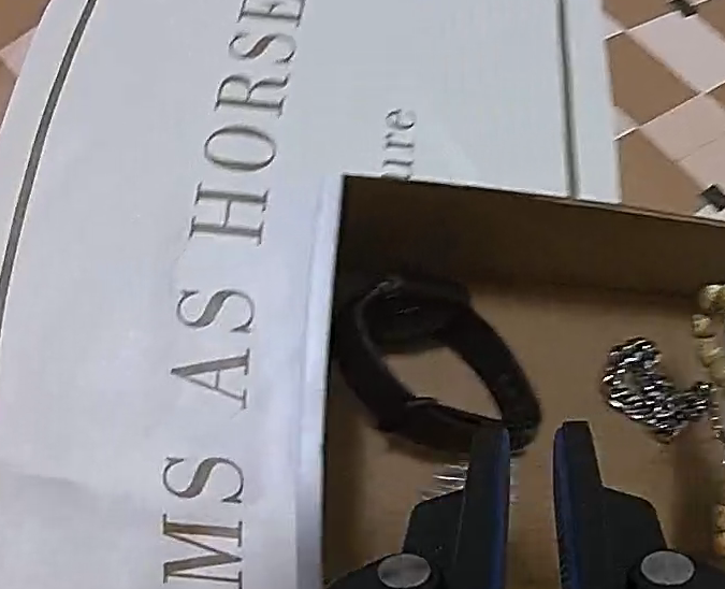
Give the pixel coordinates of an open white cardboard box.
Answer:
[324, 386]

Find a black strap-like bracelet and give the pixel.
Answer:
[439, 368]

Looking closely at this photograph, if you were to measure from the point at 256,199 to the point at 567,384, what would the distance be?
138 mm

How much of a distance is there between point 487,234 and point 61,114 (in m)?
0.184

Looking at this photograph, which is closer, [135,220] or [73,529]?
[73,529]

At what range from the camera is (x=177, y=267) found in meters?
0.240

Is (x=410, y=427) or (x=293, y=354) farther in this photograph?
(x=293, y=354)

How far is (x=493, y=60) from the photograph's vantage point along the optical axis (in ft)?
0.926

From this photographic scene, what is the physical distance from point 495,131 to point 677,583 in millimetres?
231

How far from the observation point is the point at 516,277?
24.3 centimetres

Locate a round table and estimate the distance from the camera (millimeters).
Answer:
[112,142], 252 millimeters

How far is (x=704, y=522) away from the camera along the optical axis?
229mm

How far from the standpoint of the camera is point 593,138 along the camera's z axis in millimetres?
277

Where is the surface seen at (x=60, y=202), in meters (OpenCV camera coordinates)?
(-0.122, -0.034, 0.242)

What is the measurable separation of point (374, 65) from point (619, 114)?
0.116 meters

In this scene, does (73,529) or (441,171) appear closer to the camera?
(73,529)

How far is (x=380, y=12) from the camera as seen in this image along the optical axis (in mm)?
283

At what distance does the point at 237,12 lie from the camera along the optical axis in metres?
0.275

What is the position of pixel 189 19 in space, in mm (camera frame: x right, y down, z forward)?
(-83, -119, 272)

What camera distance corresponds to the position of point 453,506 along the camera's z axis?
0.303 ft
